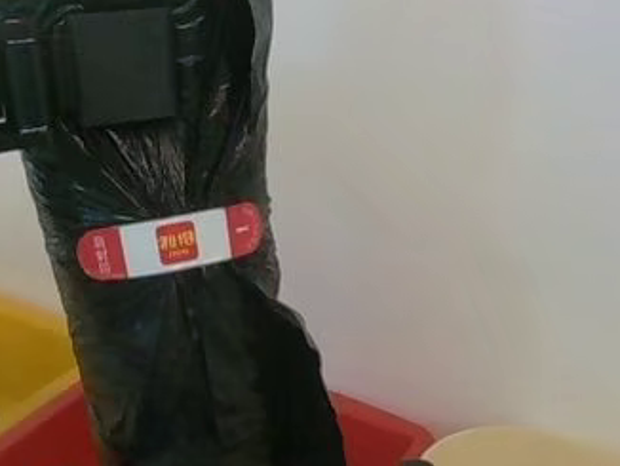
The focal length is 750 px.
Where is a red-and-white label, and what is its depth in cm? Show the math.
Position in the image: (215, 234)
Endpoints: (166, 218), (176, 271)
Apparent size = √((176 − 166)² + (271 − 218)²) = 54 px
True size ≈ 1.1 cm
Distance = focal length × true size / apparent size = 750 × 1.1 / 54 = 15.3 cm
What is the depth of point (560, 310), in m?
0.33
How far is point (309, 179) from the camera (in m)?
0.37
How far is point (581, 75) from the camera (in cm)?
28.7
